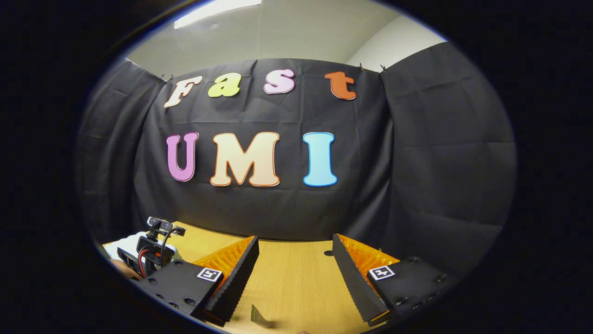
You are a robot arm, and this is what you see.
Depth order question: does pixel x=327, y=273 come after pixel x=316, y=219 going away from the camera?
Answer: No.
Depth order question: does pixel x=381, y=182 come after pixel x=259, y=270 going away from the camera?
Answer: Yes.
Depth order question: does pixel x=175, y=147 come after pixel x=293, y=64 going away from the camera?
Answer: No.
Checking: how far is pixel x=259, y=270 from pixel x=175, y=147?
Answer: Approx. 87.4 cm.
what depth is pixel x=229, y=231 at
Answer: Approx. 69.5 cm.
how far apart pixel x=316, y=219 and pixel x=327, y=273
Answer: Approx. 32.7 cm.
How far off is pixel x=381, y=182 from pixel x=229, y=231?
Answer: Approx. 92.4 cm.
